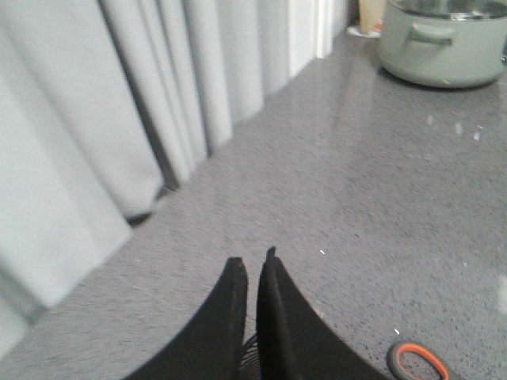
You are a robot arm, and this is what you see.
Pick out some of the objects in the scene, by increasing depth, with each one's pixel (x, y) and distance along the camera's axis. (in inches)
- orange and black scissors: [394, 358]; 13.8 in
- white curtain: [105, 105]; 17.8 in
- green cooking pot: [448, 43]; 26.5 in

